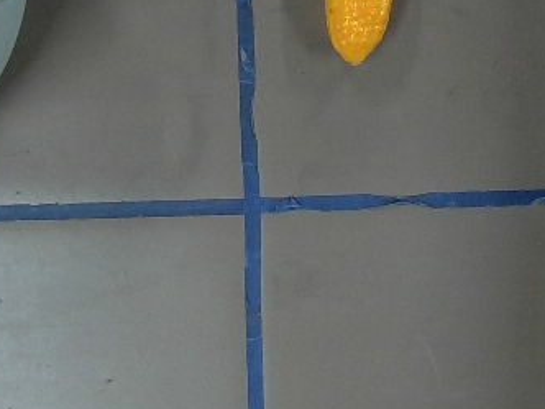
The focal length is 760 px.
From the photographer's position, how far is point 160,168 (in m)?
0.47

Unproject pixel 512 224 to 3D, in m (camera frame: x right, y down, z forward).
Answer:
(0.148, 0.012, 0.484)

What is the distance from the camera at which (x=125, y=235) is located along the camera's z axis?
47.4 cm

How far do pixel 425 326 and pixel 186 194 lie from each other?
17.1 cm

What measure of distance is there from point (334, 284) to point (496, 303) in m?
0.10

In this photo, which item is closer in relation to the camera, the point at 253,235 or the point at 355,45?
the point at 355,45

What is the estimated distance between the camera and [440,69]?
1.562 feet

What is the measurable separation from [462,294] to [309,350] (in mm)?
101

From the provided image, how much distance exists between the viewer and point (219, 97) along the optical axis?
47.1 cm

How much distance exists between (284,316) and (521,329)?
14.8cm

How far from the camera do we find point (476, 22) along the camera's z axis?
475mm

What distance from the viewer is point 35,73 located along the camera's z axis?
0.47m

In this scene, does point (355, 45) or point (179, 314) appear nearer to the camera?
point (355, 45)

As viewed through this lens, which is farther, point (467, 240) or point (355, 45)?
point (467, 240)

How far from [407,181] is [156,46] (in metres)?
0.18

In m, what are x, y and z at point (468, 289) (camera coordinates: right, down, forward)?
(0.122, 0.053, 0.486)

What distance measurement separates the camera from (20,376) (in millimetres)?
477

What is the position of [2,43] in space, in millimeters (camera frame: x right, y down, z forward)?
(-143, -86, 399)

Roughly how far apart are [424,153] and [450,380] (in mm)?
144

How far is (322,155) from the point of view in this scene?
18.75 inches

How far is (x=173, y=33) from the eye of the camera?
0.47m
